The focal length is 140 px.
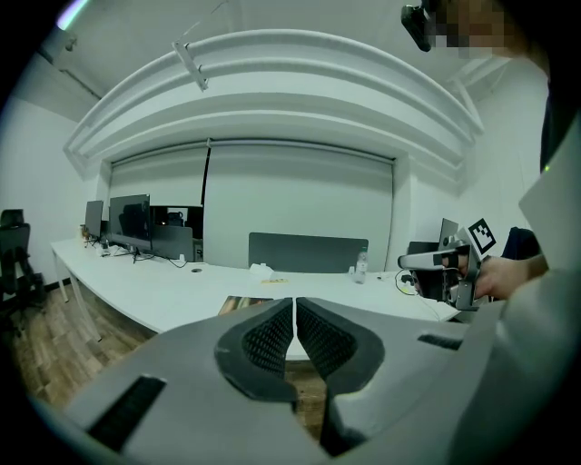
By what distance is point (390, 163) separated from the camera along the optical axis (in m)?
1.11

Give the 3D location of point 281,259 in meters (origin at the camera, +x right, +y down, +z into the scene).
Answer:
(-0.063, 0.178, 0.865)

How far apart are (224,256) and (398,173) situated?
1.79m

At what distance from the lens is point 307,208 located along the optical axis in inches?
44.00

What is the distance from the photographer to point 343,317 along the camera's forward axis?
7.1 cm

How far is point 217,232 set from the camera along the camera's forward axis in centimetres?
110.3

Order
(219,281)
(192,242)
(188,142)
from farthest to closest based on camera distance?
1. (188,142)
2. (192,242)
3. (219,281)

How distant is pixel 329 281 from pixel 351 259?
24.7cm

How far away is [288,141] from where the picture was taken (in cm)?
103.6

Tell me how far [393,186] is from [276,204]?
45.25 inches

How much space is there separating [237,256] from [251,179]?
0.67m

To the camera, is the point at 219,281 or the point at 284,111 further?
the point at 284,111

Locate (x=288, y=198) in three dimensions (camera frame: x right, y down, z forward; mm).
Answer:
(-28, -272, 1104)

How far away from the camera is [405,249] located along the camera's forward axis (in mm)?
979

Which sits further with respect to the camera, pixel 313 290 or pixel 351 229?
pixel 351 229

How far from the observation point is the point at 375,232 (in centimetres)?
116.3

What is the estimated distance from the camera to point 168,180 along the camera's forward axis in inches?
40.84

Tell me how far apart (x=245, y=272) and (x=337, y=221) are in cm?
82.6

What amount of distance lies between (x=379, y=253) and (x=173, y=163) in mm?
2200

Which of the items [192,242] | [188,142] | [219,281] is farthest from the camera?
[188,142]

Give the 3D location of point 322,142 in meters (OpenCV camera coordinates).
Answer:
(0.268, -0.775, 1.050)

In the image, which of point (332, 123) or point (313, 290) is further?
point (332, 123)

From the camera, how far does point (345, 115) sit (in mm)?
879
